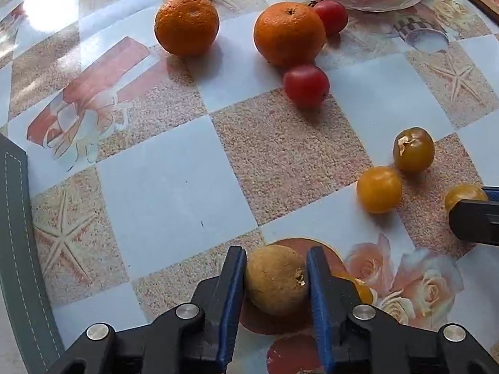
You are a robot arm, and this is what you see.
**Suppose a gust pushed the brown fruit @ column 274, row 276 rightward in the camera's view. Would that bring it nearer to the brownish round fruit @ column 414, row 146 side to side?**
yes

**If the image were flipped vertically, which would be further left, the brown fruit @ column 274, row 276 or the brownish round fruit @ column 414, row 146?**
the brown fruit

